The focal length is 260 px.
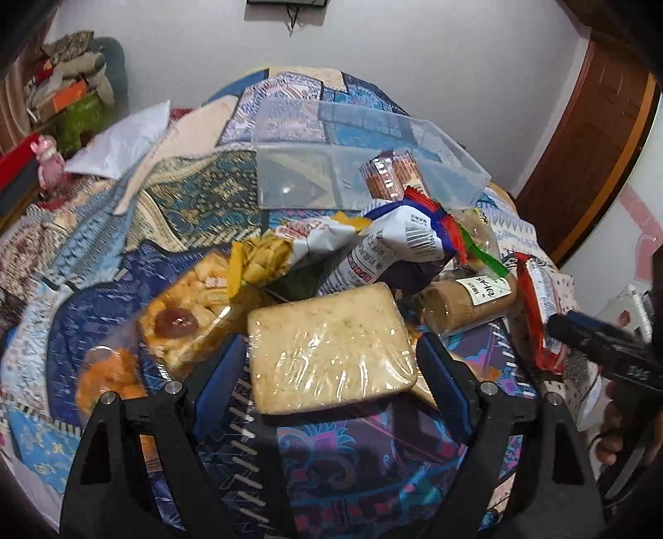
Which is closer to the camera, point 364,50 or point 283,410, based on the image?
point 283,410

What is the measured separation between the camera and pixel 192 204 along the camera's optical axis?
23.4 centimetres

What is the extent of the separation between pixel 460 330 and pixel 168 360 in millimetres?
184

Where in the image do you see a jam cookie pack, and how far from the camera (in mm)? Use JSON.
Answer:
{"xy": [187, 319], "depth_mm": 120}

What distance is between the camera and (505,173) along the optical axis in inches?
66.13

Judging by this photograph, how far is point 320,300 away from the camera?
118 millimetres

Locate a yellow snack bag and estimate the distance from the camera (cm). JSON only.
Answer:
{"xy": [265, 257], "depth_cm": 12.4}

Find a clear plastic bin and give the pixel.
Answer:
(352, 166)

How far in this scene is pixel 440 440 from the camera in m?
0.12

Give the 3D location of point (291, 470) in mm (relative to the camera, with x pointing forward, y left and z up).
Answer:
(98, 21, -103)

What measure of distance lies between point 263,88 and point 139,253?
0.45m

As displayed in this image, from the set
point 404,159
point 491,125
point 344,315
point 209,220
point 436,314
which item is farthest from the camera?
point 491,125

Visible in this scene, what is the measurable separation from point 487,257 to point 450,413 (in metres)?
0.15

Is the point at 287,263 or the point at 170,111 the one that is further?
the point at 170,111

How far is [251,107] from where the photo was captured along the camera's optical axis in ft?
1.37

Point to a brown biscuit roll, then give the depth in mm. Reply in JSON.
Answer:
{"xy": [468, 303], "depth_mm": 156}

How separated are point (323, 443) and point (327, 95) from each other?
24.03 inches

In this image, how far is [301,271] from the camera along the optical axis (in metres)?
0.14

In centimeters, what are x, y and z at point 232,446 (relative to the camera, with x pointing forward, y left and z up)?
(10.2, 5.2, -9.4)

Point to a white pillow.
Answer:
(124, 141)

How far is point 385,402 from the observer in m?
0.13

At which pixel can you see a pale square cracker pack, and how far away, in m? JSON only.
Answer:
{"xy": [332, 348], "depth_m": 0.104}

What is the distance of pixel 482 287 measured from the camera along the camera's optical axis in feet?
0.54
